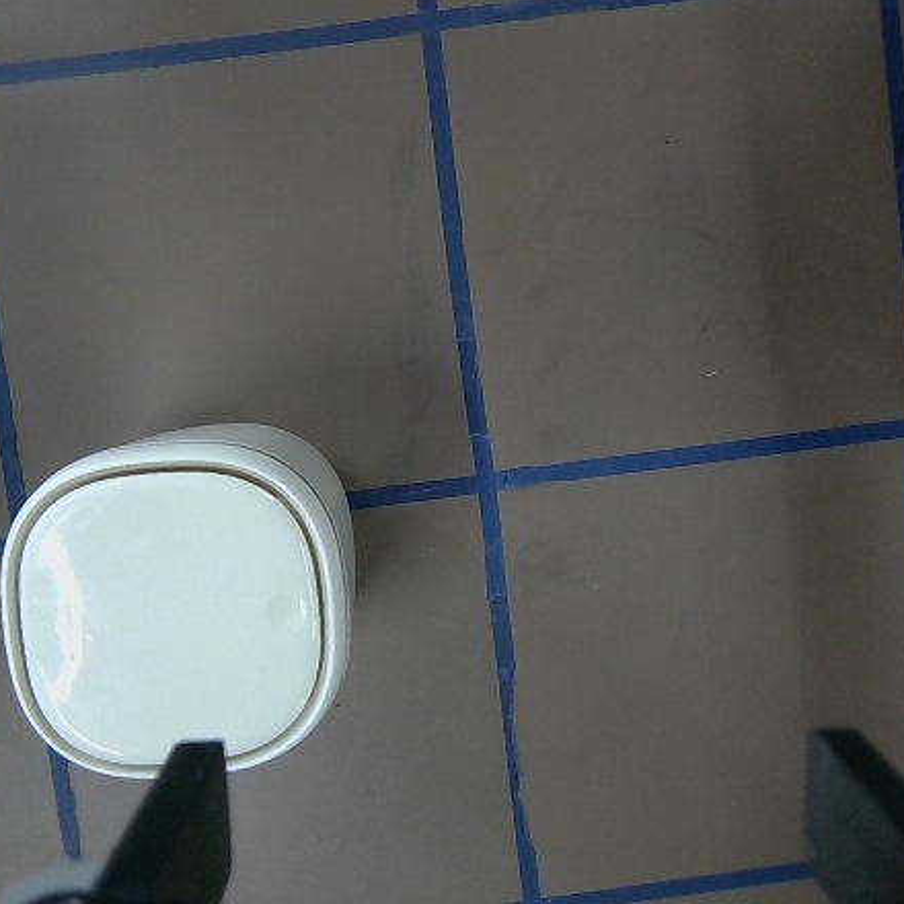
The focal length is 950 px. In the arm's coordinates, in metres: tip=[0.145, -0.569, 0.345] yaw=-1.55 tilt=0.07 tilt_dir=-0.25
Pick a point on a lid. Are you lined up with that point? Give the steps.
Lid: pixel (169, 596)
Where the gripper would land: (453, 506)
Error right in the image ≈ -0.113 m
Error up in the image ≈ -0.016 m
Image right, in the arm's axes = (cos(yaw), sin(yaw)) = (cos(-1.55), sin(-1.55)) = (0.021, -1.000)
Image up, in the arm's axes = (-sin(yaw), cos(yaw)) = (1.000, 0.021)
Move = error right · image right + error up · image up = -0.113 · (0.021, -1.000) + (-0.016) · (1.000, 0.021) = (-0.018, 0.113) m
New position = tip + move = (0.145, -0.569) + (-0.018, 0.113) = (0.127, -0.456) m
Length of the move = √((-0.018)² + 0.113²) = 0.114 m
Lined up (within 0.02 m)? 0.114 ≥ 0.02, so no
